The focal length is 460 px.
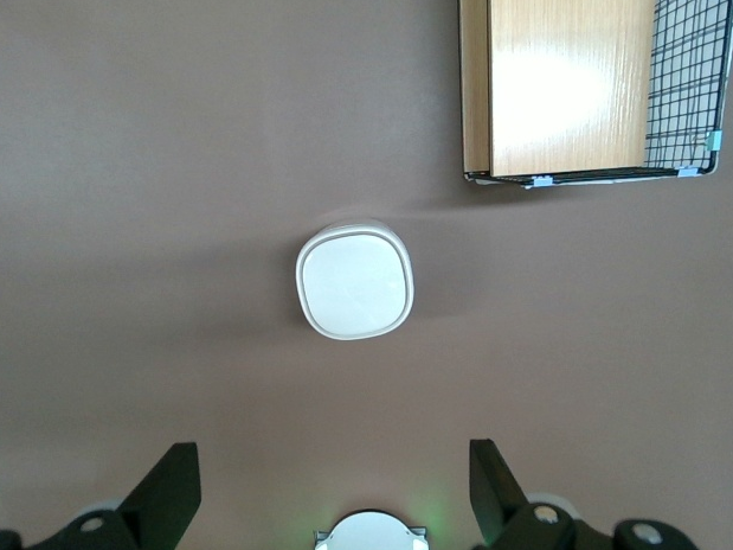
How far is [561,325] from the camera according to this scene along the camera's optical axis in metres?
0.676

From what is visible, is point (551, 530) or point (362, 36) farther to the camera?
point (362, 36)

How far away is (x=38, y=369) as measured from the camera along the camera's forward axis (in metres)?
0.705

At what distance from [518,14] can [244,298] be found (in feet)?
1.621

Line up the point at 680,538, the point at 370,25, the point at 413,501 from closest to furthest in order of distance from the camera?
the point at 680,538 < the point at 370,25 < the point at 413,501

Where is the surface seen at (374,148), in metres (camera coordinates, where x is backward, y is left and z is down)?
(-0.625, -0.011, -0.172)

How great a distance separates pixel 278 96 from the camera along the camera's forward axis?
2.009ft

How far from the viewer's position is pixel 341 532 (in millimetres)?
728

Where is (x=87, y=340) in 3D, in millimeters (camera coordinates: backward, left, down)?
(-693, 428, 101)

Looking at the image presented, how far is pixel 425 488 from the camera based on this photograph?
0.741m

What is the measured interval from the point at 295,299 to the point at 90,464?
0.449 meters

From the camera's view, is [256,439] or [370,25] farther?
[256,439]

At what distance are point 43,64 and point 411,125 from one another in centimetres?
50.0

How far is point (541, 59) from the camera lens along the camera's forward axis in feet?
1.479

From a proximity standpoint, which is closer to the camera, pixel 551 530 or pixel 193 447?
pixel 551 530

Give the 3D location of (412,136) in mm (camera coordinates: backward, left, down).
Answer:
(-621, -63, -187)

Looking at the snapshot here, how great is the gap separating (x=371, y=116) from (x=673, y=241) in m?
0.463

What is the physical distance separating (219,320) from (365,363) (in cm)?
22.8

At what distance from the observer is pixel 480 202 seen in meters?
0.639

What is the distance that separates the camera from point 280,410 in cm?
71.4

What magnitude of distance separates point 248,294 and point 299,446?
0.853 feet

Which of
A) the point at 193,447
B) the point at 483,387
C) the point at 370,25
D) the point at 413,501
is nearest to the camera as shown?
the point at 193,447

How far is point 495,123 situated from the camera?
1.524 ft
